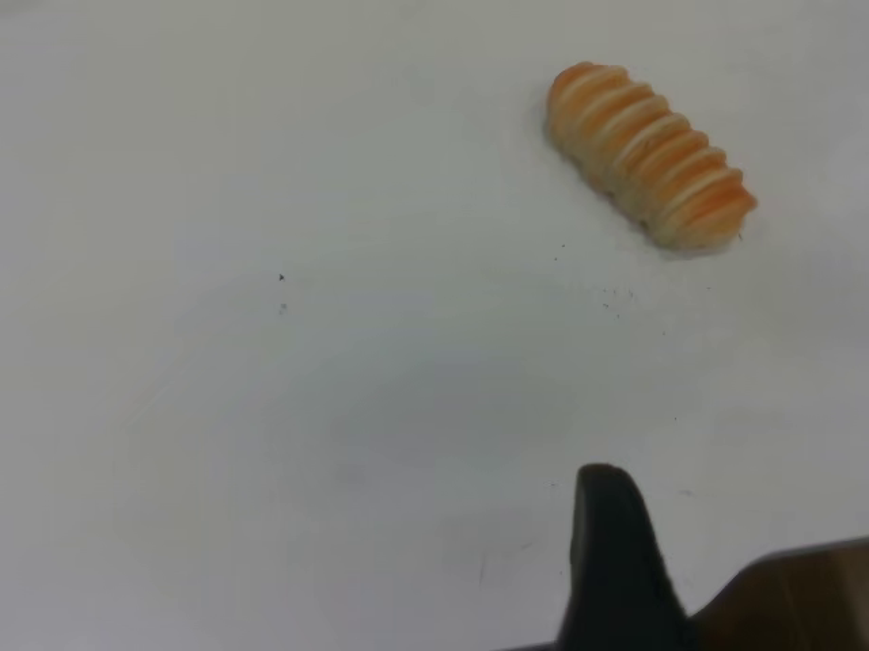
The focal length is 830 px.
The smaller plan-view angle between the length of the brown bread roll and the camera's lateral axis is 56 deg.
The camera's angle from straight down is 28 deg.
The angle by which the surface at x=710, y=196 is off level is 16 deg.
